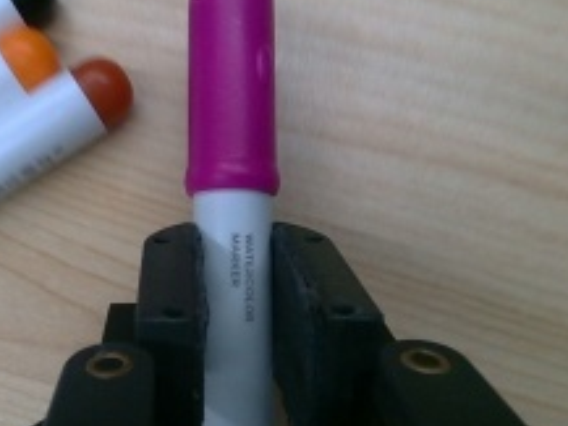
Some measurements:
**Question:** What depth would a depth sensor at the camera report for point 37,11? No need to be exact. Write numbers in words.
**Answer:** twelve centimetres

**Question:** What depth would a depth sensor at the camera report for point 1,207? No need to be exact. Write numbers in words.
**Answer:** twelve centimetres

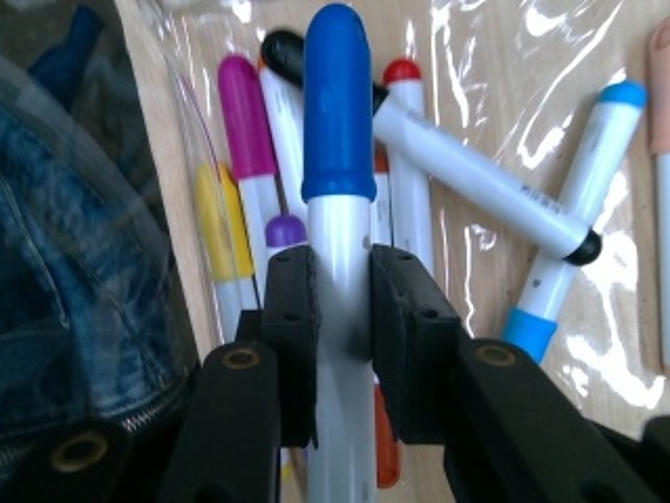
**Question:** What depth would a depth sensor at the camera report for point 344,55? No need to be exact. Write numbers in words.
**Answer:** twelve centimetres

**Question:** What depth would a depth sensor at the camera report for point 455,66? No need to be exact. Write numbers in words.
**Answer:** eighteen centimetres

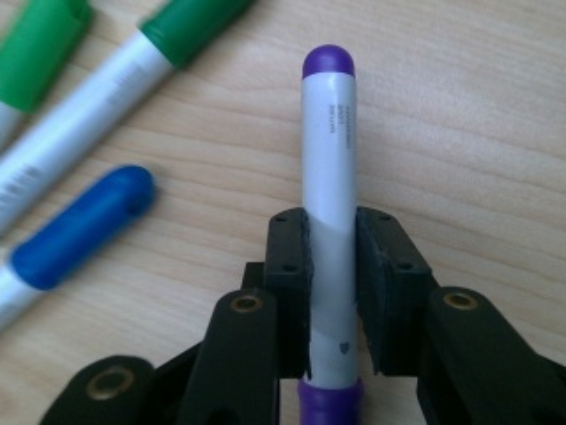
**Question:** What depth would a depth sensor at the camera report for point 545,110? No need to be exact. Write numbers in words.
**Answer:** twelve centimetres

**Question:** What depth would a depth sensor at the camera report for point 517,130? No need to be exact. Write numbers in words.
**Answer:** twelve centimetres

